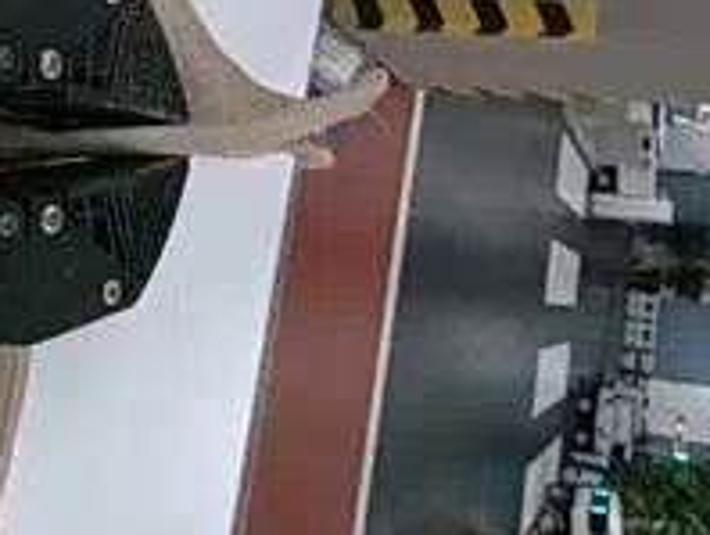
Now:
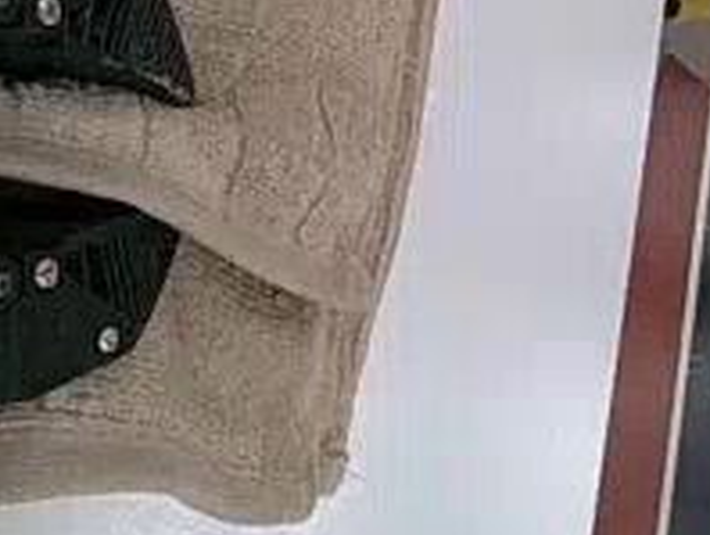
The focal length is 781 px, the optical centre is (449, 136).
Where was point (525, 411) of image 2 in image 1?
[162, 470]
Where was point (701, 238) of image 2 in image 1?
[403, 229]
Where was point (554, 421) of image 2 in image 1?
[190, 472]
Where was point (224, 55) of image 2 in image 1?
out of view
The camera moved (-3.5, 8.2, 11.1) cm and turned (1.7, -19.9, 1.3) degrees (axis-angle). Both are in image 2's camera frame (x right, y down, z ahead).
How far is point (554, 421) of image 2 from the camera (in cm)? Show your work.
Match in image 1: (190, 472)
Lens distortion: small
With the camera's turn undone = (190, 472) rotated by (-1.7, 19.9, -1.3) degrees = (476, 485)
Parallax in x = 476 − 554 = -78 px
Pixels from centre = 476 − 449 = 27 px
Depth = (focal length × move right − pixels from centre × move ahead) ÷ parallax = (781 × (-3.5) − 27 × 11.1) ÷ (-78) = (-2733.5 − 299.7) ÷ (-78) = -3033.2 ÷ (-78) = 38.9 cm
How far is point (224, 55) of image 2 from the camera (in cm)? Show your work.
Match in image 1: out of view, so can't triangulate
Estimated depth ≈ 21.9 cm
